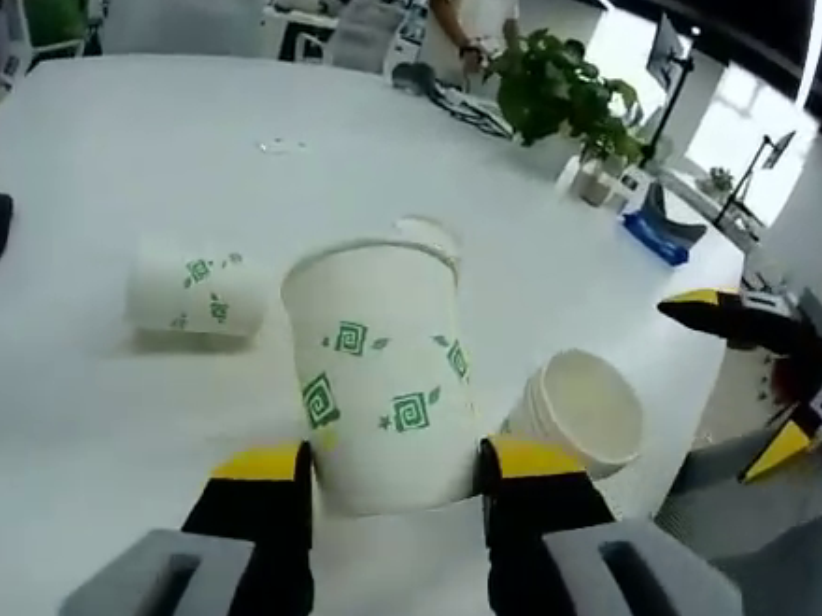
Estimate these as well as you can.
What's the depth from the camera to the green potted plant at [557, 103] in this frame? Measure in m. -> ~0.712 metres.
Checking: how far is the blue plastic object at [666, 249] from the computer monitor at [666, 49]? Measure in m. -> ~1.705 metres.
